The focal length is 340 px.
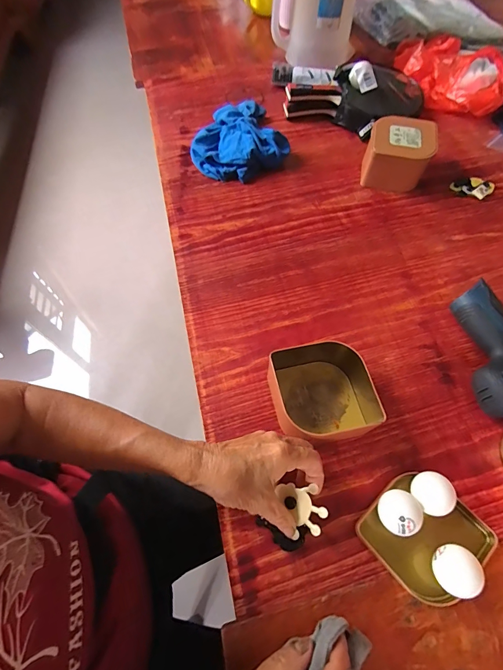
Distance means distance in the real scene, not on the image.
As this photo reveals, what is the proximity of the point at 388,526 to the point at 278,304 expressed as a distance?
28.0cm

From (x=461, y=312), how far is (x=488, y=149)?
1.326 ft

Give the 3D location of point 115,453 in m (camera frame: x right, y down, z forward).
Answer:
(-0.120, 0.105, 0.299)

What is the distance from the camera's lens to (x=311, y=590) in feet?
1.041

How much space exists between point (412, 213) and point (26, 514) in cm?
60.7

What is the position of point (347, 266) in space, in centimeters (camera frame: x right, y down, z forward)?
(14.0, -9.9, 48.9)

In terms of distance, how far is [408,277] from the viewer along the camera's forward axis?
480 millimetres

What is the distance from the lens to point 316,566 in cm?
32.6

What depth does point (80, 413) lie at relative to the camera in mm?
308

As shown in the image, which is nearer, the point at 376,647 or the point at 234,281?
the point at 376,647

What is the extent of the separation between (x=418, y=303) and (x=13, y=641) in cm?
51.0

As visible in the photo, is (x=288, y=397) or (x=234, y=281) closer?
(x=288, y=397)

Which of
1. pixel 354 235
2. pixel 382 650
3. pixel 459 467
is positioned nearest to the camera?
pixel 382 650

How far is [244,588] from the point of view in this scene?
0.318 m

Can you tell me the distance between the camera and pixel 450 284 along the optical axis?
477 mm

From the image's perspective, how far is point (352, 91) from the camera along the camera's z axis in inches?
23.92

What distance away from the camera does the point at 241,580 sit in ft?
1.054

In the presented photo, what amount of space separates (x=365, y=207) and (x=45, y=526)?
1.863 feet

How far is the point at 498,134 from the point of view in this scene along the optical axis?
62.6 centimetres

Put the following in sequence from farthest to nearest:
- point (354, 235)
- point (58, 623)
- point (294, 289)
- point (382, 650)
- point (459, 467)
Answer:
point (354, 235) → point (294, 289) → point (459, 467) → point (382, 650) → point (58, 623)

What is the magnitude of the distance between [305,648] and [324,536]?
9.3 centimetres

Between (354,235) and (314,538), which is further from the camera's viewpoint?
(354,235)

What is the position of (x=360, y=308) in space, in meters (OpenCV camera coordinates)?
(0.147, -0.036, 0.456)
